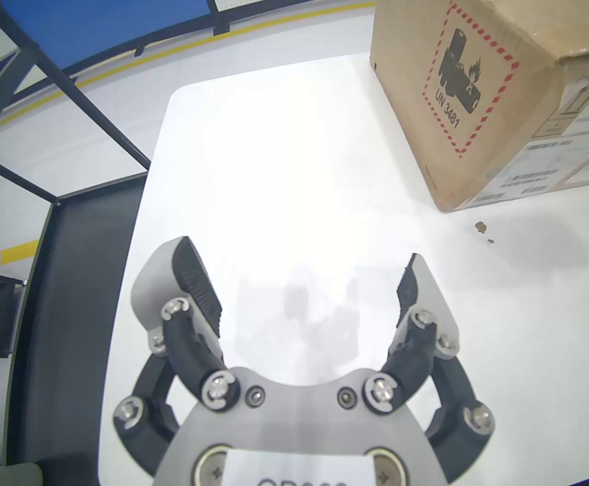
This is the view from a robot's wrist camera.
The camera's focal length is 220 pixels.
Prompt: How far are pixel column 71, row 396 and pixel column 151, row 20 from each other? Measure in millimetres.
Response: 2404 mm

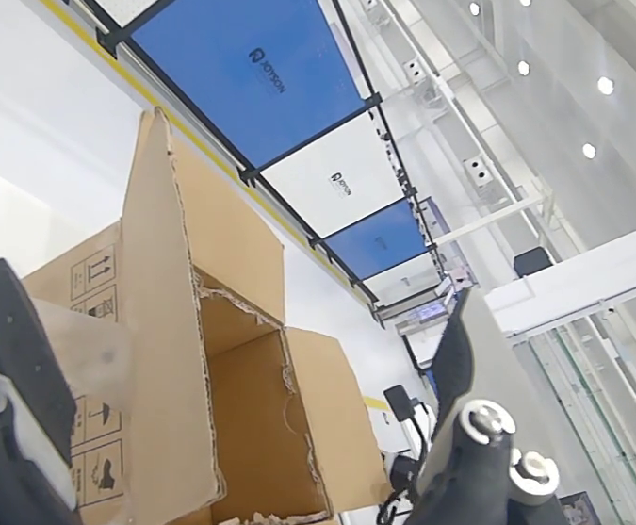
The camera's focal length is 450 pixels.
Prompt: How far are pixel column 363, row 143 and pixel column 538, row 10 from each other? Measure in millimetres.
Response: 4309 mm

